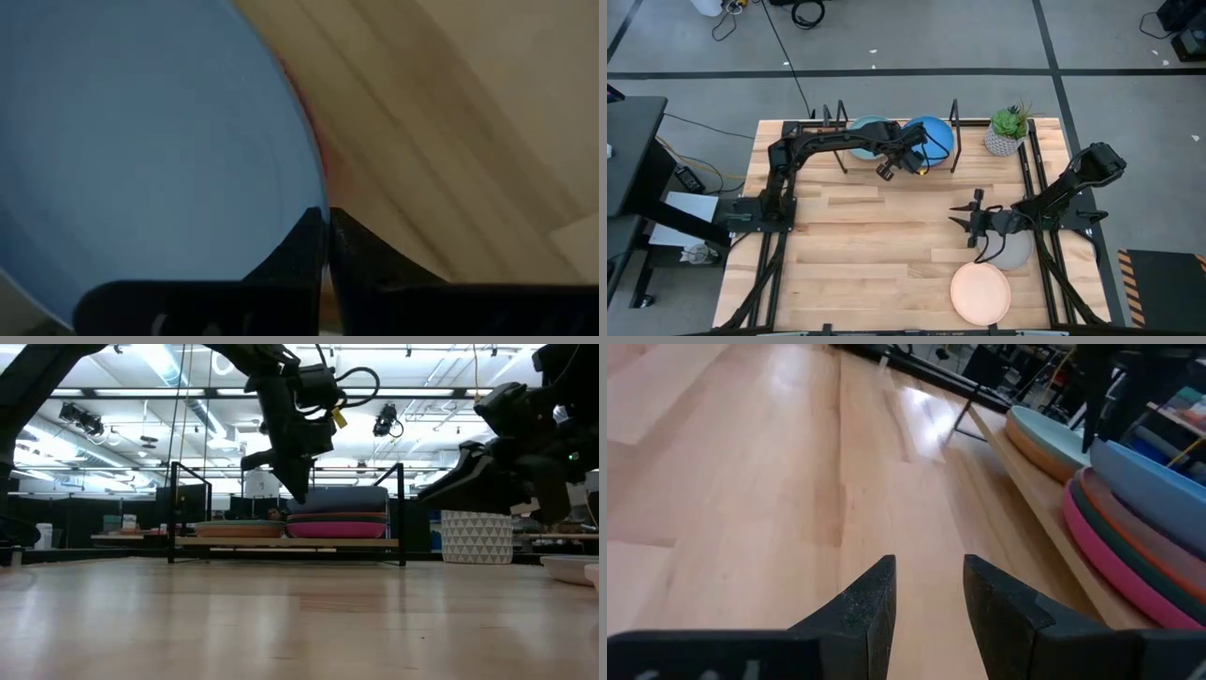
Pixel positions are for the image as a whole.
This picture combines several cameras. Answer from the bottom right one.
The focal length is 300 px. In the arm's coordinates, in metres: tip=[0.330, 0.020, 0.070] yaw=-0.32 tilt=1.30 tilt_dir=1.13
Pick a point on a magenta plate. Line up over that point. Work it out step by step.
Magenta plate: pixel (1109, 563)
Spot straight below the gripper: (859, 668)
Error right in the picture ≈ 0.160 m
Error up in the picture ≈ 0.078 m
Picture right, in the arm's axes = (cos(yaw), sin(yaw)) = (cos(-0.32), sin(-0.32)) = (0.949, -0.315)
Picture up, in the arm's axes = (-sin(yaw), cos(yaw)) = (0.315, 0.949)
Move = error right × picture right + error up × picture up = 0.160 × (0.949, -0.315) + 0.078 × (0.315, 0.949) = (0.176, 0.024) m
Goal = tip + move = (0.330, 0.020) + (0.176, 0.024) = (0.506, 0.044) m
Distance to move = √(0.176² + 0.024²) = 0.178 m
Lined up already (within 0.02 m)? 0.178 ≥ 0.02, so no
